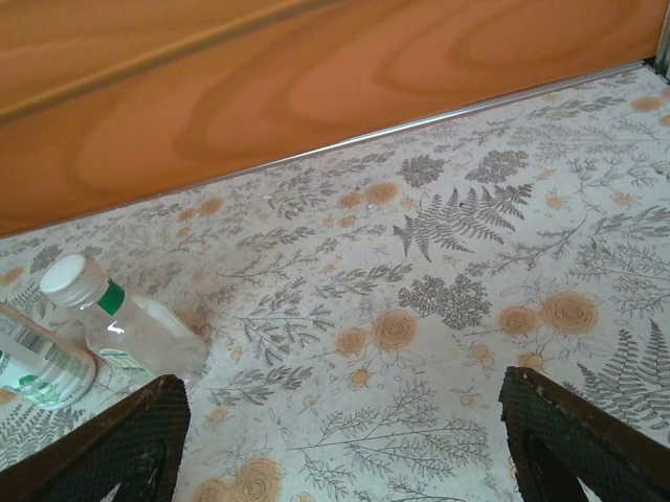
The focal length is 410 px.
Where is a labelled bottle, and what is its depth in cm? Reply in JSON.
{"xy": [140, 337], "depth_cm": 34.5}
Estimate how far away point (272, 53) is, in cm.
55.4
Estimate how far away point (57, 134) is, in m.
0.647
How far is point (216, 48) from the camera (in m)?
0.549
